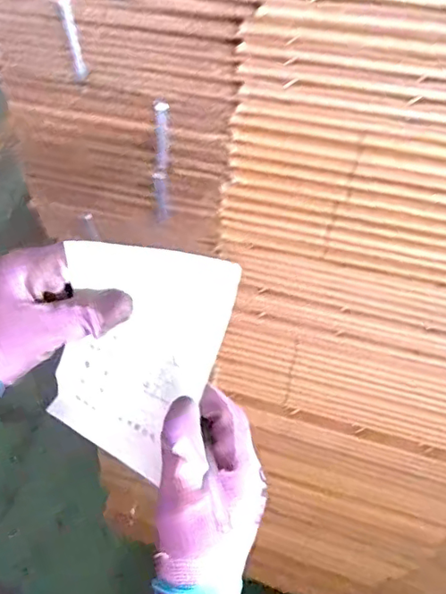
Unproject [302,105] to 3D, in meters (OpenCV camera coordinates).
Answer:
(0.048, -0.121, 0.386)

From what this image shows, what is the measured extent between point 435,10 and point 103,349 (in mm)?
260

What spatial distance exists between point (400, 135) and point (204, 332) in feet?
0.592

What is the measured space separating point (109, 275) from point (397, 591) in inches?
34.15

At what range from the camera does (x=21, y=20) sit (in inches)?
14.71

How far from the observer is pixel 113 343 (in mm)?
351

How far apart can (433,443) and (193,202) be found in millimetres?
388

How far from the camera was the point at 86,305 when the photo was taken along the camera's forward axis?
333 mm

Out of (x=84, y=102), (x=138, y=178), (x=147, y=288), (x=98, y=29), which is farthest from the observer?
(x=138, y=178)

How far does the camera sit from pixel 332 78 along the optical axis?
369mm

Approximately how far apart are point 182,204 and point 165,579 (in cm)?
28.4

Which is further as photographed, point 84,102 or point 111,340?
point 84,102

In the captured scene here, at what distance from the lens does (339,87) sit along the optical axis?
372 millimetres

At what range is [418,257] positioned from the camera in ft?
1.513

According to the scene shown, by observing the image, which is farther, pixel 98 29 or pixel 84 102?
pixel 84 102

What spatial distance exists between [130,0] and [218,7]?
0.173ft

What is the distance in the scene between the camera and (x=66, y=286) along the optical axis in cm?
34.5

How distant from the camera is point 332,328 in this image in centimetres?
55.9

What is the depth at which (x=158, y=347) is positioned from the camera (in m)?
0.341

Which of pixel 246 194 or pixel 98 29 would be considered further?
pixel 246 194

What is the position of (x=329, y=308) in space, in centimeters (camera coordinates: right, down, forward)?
(9.4, 1.3, 53.8)

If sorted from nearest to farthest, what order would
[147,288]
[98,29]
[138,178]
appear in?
[147,288] < [98,29] < [138,178]

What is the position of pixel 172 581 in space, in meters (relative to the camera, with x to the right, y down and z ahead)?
(-0.029, 0.164, 0.309)
